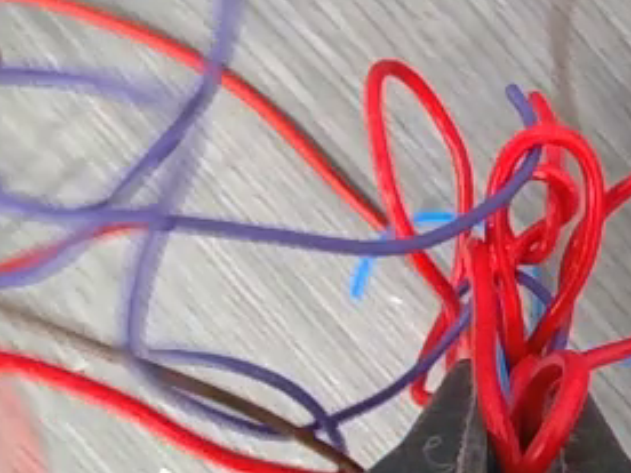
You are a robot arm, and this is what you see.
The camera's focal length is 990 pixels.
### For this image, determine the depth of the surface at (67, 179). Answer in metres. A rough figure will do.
around 0.26 m

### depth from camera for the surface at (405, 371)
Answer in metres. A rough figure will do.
around 0.24 m

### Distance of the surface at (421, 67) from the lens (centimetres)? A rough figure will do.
around 22 cm

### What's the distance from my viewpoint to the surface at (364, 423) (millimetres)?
around 243 mm

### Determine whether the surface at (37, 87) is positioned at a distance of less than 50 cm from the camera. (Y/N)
Y

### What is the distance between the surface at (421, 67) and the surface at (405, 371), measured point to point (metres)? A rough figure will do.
around 0.07 m

